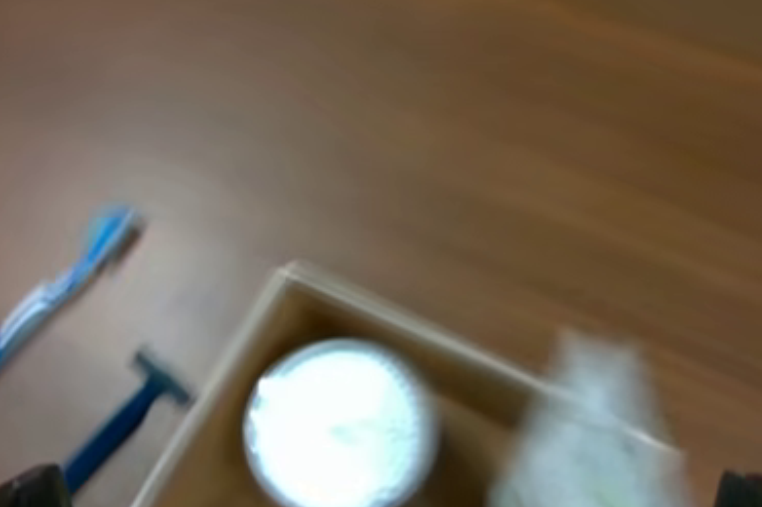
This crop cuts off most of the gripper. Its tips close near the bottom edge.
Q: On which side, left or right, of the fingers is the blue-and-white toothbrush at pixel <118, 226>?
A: left
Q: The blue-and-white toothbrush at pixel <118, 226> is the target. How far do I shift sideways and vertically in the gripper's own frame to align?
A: Left: 194 millimeters / down: 92 millimeters.
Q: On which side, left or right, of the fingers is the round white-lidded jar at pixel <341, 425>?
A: left
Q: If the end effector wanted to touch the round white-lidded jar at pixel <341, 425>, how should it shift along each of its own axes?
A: Left: 32 millimeters / down: 122 millimeters / forward: 168 millimeters.
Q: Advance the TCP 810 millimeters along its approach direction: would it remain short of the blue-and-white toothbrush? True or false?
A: False.
